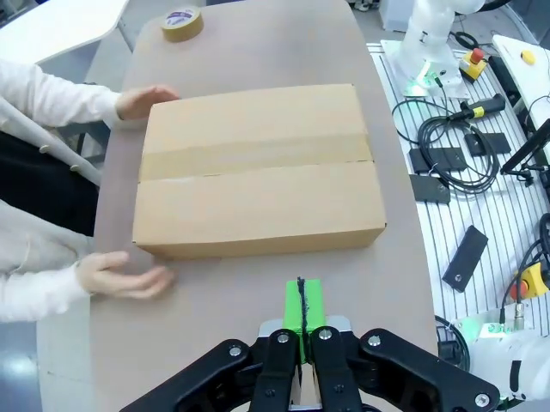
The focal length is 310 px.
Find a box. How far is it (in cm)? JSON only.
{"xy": [254, 172], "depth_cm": 43.1}
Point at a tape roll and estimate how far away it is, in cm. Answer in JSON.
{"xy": [182, 25], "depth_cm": 65.2}
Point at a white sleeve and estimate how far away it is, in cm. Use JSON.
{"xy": [31, 296], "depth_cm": 37.6}
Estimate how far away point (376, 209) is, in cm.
40.4
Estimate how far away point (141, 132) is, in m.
0.60
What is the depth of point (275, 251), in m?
0.48
